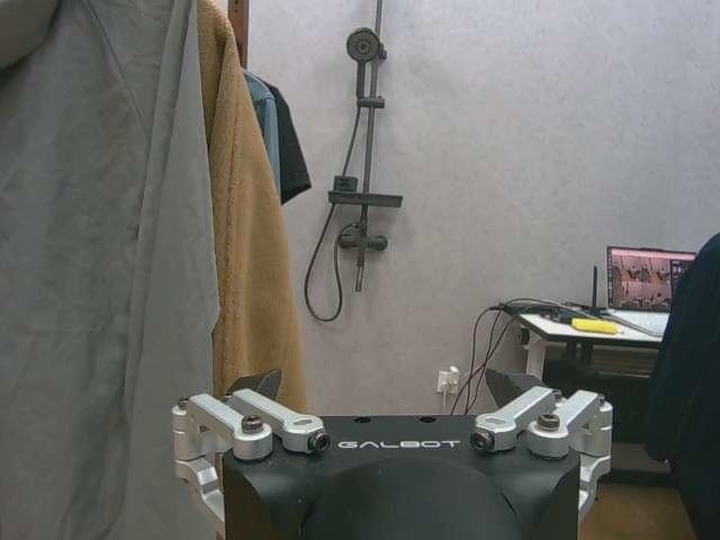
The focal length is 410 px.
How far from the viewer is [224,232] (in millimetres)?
399

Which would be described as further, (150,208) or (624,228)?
(624,228)

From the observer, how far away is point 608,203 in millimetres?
1552

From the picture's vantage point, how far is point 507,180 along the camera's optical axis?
1.549 metres

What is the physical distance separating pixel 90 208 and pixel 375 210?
1.279 meters

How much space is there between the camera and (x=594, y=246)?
1.568m

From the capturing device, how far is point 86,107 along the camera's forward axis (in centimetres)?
33.6

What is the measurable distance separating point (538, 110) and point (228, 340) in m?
1.535

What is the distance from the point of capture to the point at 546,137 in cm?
153.0

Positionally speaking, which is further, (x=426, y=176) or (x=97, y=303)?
(x=426, y=176)

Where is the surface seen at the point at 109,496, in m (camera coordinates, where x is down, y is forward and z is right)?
(0.209, 0.365, -0.219)

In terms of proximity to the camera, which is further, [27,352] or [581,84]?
[581,84]

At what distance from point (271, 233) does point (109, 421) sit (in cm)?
23.9

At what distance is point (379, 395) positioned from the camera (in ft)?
5.450

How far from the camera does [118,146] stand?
13.58 inches

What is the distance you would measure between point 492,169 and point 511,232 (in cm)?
25.3

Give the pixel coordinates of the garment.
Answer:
[290,145]

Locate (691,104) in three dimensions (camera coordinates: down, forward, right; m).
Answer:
(-0.606, 1.514, 1.268)
